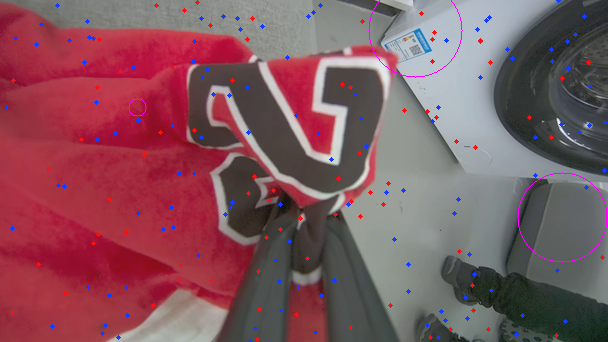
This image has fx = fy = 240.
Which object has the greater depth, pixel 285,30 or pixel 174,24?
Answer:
pixel 285,30
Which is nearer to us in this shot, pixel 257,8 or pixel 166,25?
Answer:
pixel 166,25
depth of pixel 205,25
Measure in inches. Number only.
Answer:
5.0
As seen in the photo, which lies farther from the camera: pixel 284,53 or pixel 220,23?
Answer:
pixel 284,53
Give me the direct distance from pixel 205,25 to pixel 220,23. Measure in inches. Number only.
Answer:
0.4
